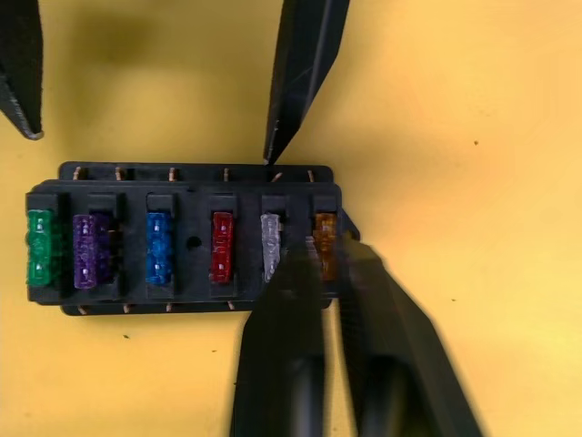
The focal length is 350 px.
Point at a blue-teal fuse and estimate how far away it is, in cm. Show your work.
Pixel: (160, 269)
Edges: (159, 212), (159, 284)
Size in the image = 284 − 212 = 72 px
True size ≈ 2.2 cm
Depth = focal length × true size ÷ size in the image = 350 × 2.2 ÷ 72 = 10.7 cm
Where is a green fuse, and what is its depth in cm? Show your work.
Pixel: (43, 238)
Edges: (44, 210), (44, 285)
Size in the image = 285 − 210 = 75 px
True size ≈ 2.1 cm
Depth = focal length × true size ÷ size in the image = 350 × 2.1 ÷ 75 = 9.8 cm
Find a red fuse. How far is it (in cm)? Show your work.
Pixel: (223, 223)
Edges: (220, 282), (223, 212)
Size in the image = √((223 − 220)² + (282 − 212)²) = 70 px
True size ≈ 2.2 cm
Depth = focal length × true size ÷ size in the image = 350 × 2.2 ÷ 70 = 11.0 cm
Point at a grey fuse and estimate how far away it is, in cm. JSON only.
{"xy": [269, 220], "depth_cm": 11.0}
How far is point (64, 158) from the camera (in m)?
0.124
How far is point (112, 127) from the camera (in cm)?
12.5
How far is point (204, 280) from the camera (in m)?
0.113
